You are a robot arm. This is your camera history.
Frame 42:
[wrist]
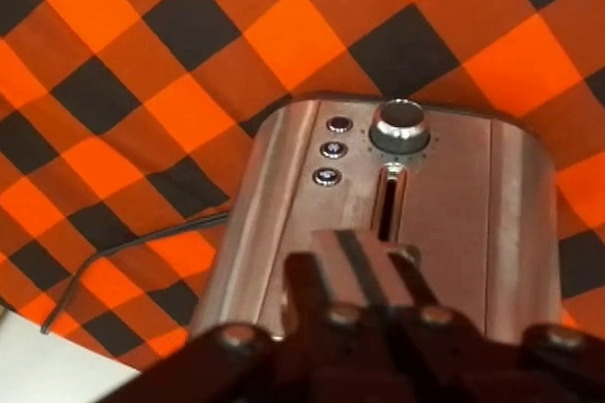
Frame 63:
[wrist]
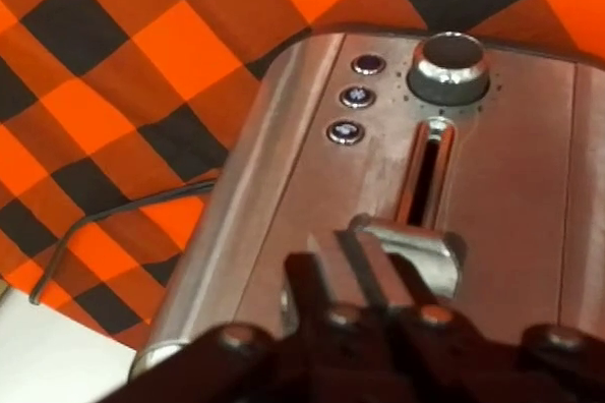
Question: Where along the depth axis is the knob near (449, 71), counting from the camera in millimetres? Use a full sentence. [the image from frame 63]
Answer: In camera coordinates, the knob near (449, 71) has a depth of 254 millimeters.

